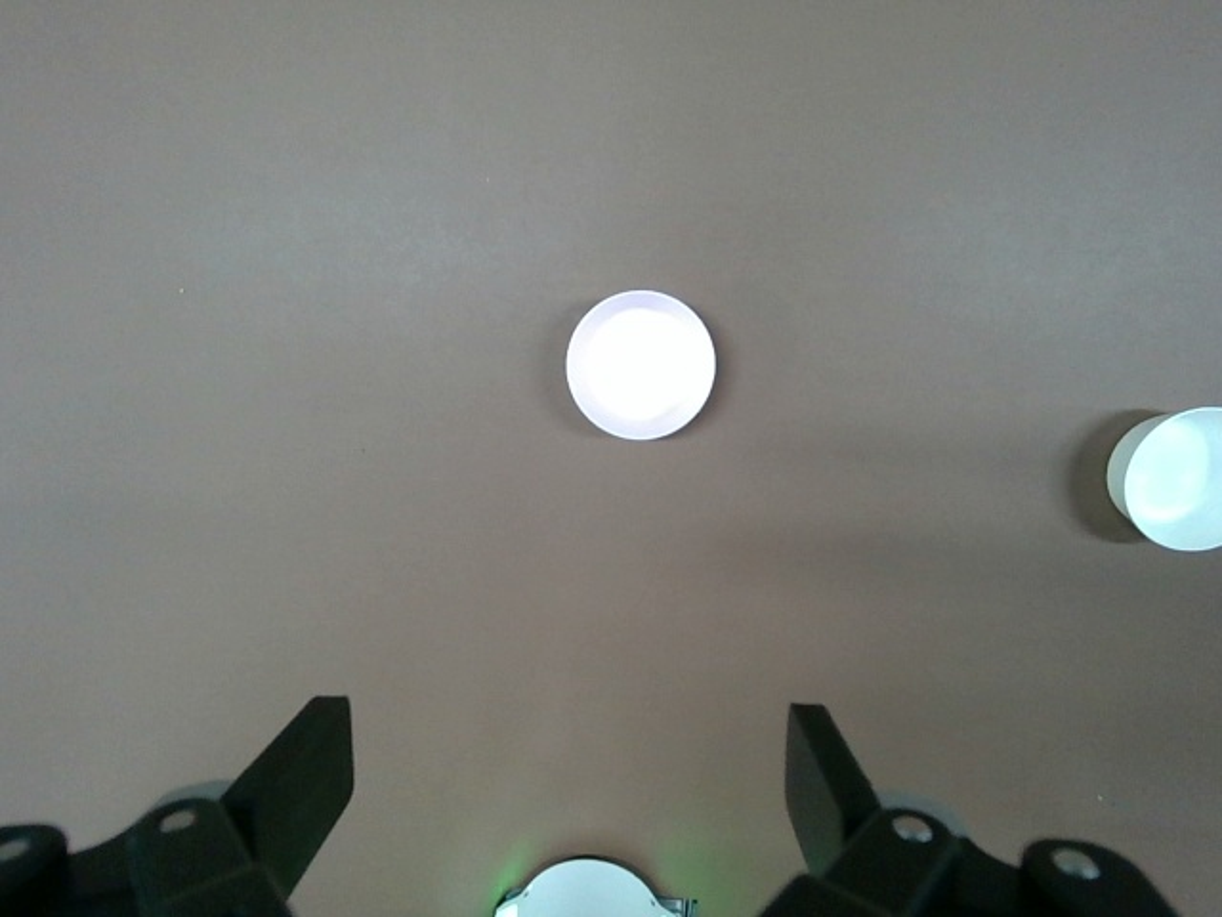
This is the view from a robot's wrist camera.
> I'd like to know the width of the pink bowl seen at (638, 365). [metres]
0.124 m
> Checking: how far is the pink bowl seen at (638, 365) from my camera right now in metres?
0.637 m
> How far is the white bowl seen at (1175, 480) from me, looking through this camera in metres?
0.615 m
